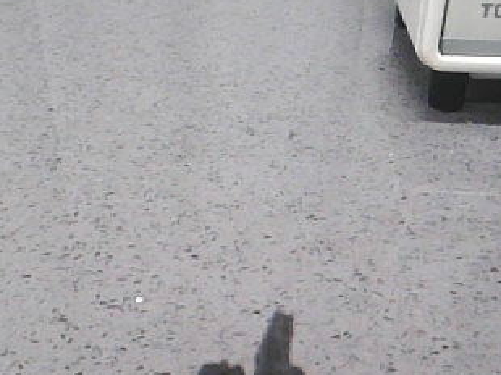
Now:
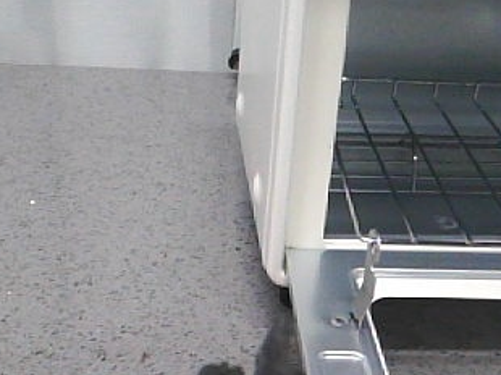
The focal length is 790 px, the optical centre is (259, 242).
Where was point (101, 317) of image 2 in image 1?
[248, 110]
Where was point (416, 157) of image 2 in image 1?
out of view
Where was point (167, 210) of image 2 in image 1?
[309, 44]
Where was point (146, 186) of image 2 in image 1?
[287, 27]
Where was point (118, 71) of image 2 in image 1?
out of view
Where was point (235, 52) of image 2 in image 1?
out of view
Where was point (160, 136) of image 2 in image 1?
out of view
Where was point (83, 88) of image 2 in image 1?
out of view
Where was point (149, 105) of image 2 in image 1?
out of view
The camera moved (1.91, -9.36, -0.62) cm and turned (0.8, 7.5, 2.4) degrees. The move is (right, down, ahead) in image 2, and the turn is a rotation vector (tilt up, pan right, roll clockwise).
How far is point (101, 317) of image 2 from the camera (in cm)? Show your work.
Match in image 1: (248, 110)
Lens distortion: small
With the camera's turn undone = (248, 110) rotated by (-0.8, -7.5, -2.4) degrees = (139, 123)
Parallax in y = 123 − 317 = -194 px
Pixels from centre = 123 − 242 = -119 px
Depth = (focal length × move down − pixels from centre × move ahead) / parallax = (790 × (-9.36) − (-119) × (-0.62)) / (-194) = (-7394.4 − 73.78) / (-194) = -7468.18 / (-194) = 38.5 cm
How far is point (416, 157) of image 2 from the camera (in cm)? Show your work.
Match in image 1: out of view, so can't triangulate
Estimated depth ≈ 51.0 cm
